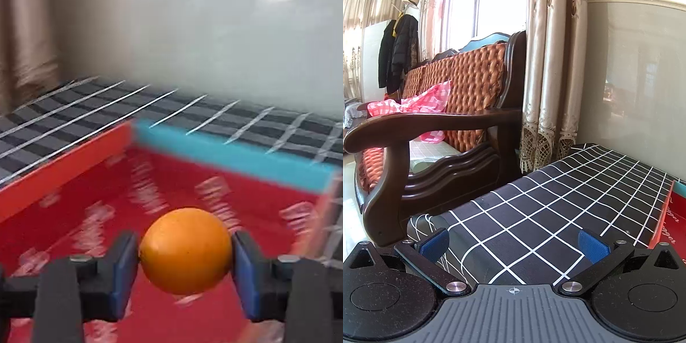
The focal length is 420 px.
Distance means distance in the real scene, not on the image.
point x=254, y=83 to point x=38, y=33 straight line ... 34 cm
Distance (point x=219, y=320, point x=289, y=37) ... 38 cm
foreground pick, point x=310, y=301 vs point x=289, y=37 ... point x=310, y=301
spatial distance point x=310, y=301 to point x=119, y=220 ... 24 cm
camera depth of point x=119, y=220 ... 31 cm
